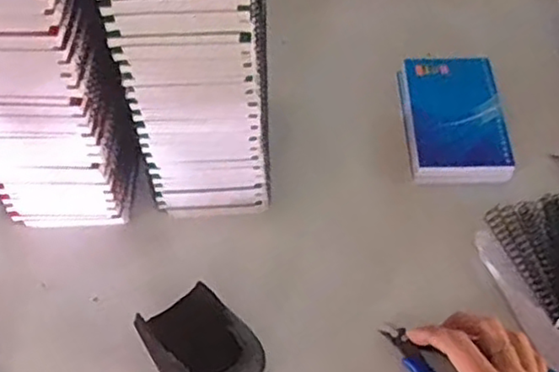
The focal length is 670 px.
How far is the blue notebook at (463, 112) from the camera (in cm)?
60.0
